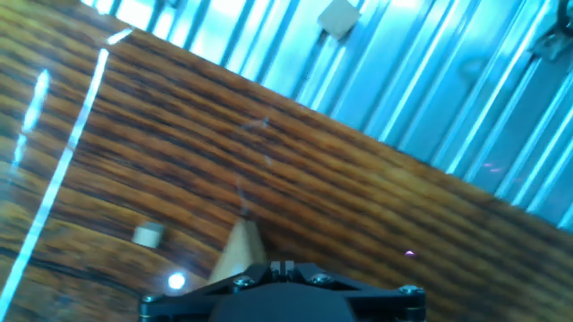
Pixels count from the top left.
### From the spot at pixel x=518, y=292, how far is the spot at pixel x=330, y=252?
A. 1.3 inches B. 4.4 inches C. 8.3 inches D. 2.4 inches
C. 8.3 inches

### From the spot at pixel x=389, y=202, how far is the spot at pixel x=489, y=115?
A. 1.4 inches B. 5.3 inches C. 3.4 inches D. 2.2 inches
B. 5.3 inches

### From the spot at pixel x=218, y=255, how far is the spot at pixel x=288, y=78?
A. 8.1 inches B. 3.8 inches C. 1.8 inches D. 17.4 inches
A. 8.1 inches

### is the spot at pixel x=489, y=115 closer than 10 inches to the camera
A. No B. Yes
A. No

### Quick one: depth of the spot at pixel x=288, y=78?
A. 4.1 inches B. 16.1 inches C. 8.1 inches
B. 16.1 inches

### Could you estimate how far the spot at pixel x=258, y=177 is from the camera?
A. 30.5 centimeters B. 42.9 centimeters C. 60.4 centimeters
B. 42.9 centimeters

